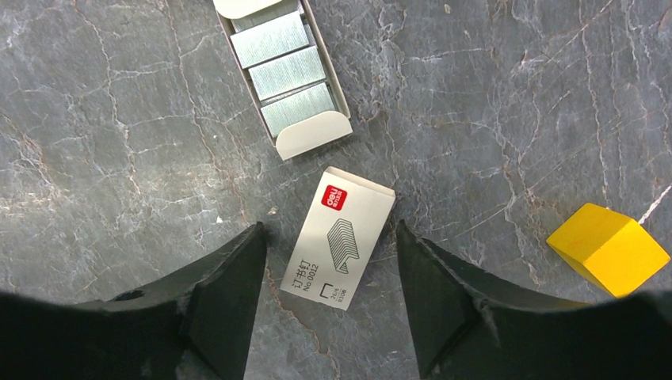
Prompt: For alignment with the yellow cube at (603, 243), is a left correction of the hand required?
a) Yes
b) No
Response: b)

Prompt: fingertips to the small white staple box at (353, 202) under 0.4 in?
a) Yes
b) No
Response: b)

